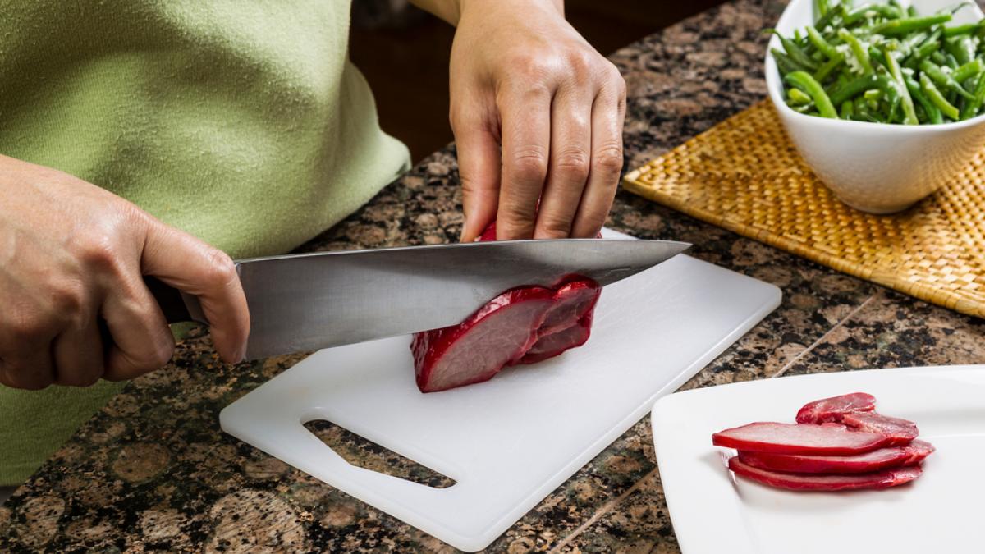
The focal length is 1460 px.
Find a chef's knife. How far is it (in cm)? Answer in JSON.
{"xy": [403, 286], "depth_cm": 65.9}
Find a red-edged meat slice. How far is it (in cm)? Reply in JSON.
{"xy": [826, 480], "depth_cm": 57.9}
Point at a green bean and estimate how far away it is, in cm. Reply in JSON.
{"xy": [902, 91], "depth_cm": 76.7}
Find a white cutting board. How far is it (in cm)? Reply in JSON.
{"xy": [503, 409], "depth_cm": 65.7}
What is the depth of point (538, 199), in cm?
68.3
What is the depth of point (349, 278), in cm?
64.8
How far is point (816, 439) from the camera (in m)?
0.582
